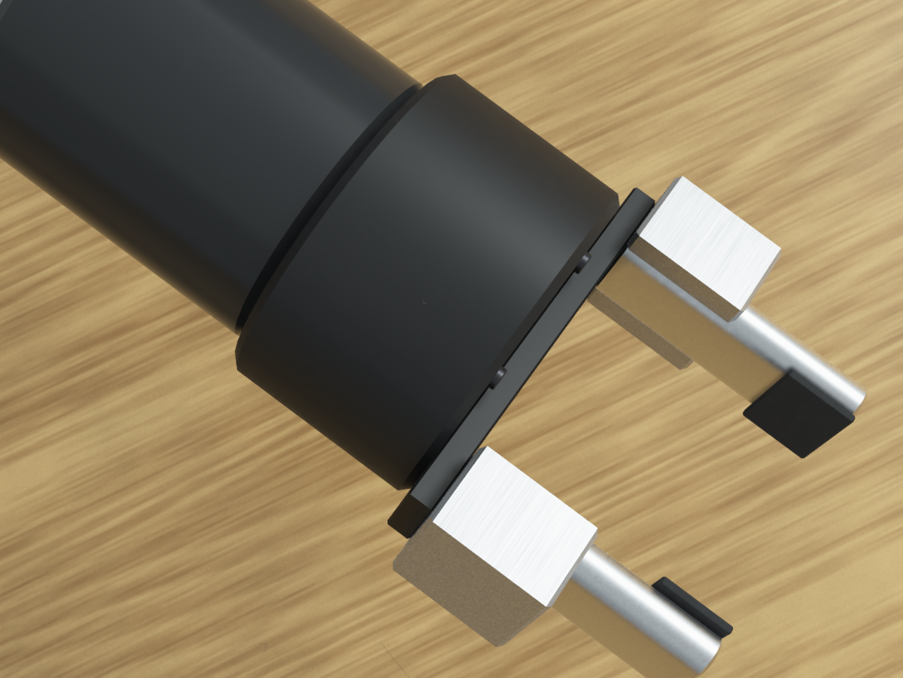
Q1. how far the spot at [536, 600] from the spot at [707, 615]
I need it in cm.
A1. ~3.7 centimetres.

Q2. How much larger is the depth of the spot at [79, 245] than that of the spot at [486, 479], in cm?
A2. ~26.6 centimetres.

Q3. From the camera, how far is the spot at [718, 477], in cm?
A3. ~56.1 centimetres.

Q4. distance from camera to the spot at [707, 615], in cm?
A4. ~31.5 centimetres.

